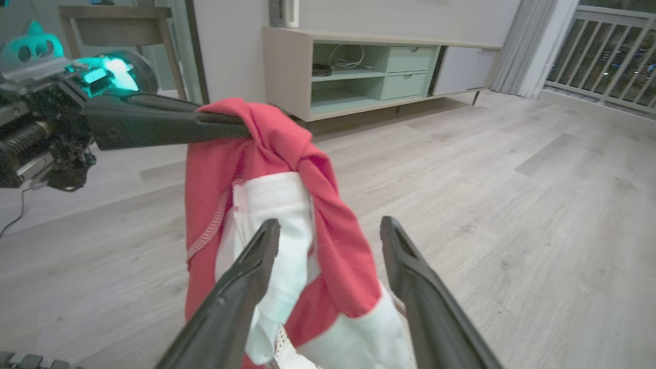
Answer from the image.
Of point (460, 117) and the railing located at (605, 51), the more distant from the viewpoint is the railing located at (605, 51).
Point (406, 184) appears at a camera distance of 1.16 m.
Of point (532, 189) and point (339, 13), the one farther from the camera is point (339, 13).
The vector from the railing located at (605, 51) to point (335, 125) has a length of 3.43 m.
